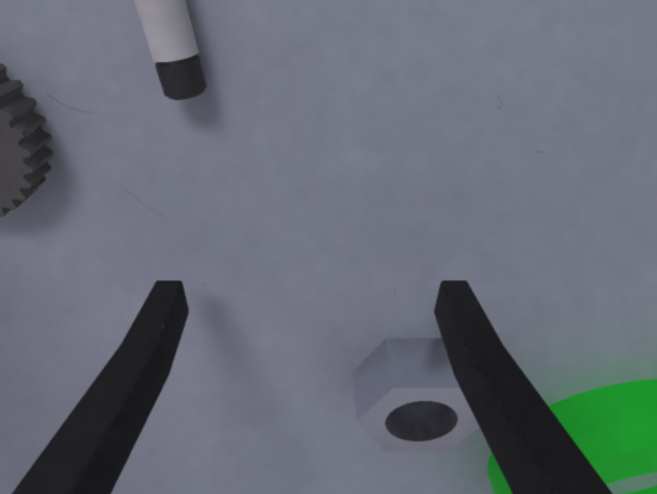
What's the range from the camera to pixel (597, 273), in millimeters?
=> The depth is 140 mm.
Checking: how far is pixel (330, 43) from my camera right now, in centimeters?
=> The depth is 9.6 cm.
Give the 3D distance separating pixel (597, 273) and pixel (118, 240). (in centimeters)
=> Roughly 15.0 cm in a straight line.
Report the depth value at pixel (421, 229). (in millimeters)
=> 128 mm, roughly.
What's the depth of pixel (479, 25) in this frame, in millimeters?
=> Pixel (479, 25) sits about 95 mm away.
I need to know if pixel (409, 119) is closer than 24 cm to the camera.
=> Yep
